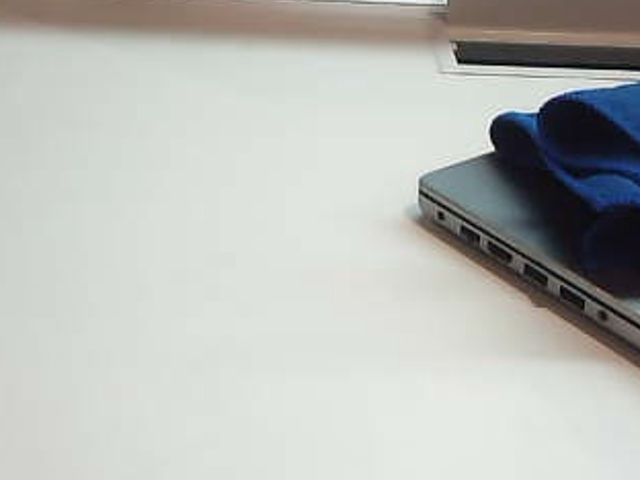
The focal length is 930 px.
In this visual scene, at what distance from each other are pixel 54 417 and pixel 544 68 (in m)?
0.45

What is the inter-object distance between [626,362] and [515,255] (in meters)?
0.07

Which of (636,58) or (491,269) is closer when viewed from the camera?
(491,269)

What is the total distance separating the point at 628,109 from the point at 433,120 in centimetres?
17.8

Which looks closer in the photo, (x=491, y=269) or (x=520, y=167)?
(x=491, y=269)

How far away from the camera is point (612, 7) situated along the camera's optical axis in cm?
71.8

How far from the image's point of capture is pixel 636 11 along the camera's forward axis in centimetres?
71.9

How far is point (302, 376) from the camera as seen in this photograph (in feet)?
1.17

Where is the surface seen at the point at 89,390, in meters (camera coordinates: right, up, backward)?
(-0.085, -0.055, -0.347)

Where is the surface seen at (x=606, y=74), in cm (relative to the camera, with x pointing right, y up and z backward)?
(20.1, 11.6, -64.6)

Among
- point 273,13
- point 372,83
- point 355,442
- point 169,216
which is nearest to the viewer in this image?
point 355,442

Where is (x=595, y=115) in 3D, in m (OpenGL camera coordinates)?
(0.120, 0.054, -0.399)

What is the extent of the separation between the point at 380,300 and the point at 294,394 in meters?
0.07

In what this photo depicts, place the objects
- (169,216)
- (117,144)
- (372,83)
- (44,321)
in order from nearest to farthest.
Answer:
(44,321)
(169,216)
(117,144)
(372,83)

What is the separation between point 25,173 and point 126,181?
0.05 m

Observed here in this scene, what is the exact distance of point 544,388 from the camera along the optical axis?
35.5 cm

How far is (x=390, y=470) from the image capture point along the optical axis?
31.7cm

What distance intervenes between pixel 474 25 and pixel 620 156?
36.3cm

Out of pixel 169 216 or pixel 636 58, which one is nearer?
pixel 169 216

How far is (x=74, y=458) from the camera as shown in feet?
1.04

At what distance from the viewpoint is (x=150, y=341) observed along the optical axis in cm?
37.4

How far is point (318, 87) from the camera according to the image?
0.61 meters

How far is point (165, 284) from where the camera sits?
0.41 meters
